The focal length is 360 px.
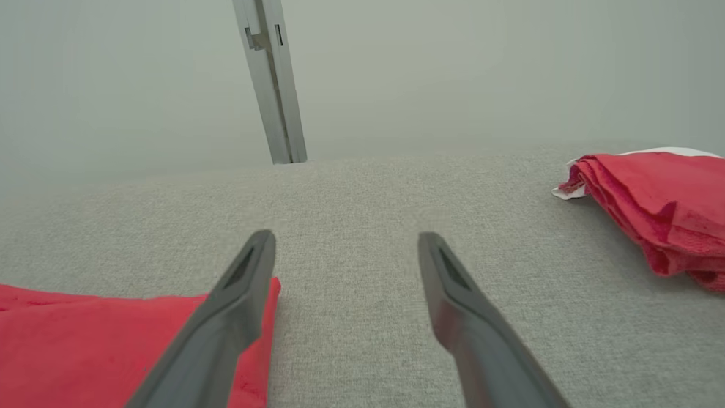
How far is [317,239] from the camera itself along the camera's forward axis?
0.970ft

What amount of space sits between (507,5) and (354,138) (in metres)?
0.348

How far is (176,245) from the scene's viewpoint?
0.995ft

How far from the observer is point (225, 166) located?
761 mm

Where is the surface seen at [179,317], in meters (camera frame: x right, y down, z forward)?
(-0.104, 0.065, 0.197)

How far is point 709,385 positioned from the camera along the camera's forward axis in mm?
185

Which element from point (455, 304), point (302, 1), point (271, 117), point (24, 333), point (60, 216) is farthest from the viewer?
point (271, 117)

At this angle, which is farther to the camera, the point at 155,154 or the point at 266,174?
the point at 155,154

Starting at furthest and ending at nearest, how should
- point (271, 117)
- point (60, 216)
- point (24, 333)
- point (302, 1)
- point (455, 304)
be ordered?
point (271, 117) → point (302, 1) → point (60, 216) → point (24, 333) → point (455, 304)

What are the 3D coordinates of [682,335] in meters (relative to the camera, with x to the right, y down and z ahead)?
(0.179, 0.074, 0.209)

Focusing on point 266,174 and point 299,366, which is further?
point 266,174

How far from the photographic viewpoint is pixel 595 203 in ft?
1.045

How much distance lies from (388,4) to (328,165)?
0.363 meters

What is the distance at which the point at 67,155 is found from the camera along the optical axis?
731mm

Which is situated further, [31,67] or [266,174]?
[31,67]

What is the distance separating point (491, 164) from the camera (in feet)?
1.324

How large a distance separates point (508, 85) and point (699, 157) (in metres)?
0.428

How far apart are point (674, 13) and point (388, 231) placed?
0.719m

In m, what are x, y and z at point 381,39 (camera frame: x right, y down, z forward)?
(0.033, -0.291, 0.654)

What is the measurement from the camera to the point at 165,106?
691 mm

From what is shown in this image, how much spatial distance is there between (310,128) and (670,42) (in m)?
0.673

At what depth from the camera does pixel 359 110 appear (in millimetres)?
716

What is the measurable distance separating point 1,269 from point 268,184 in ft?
0.859
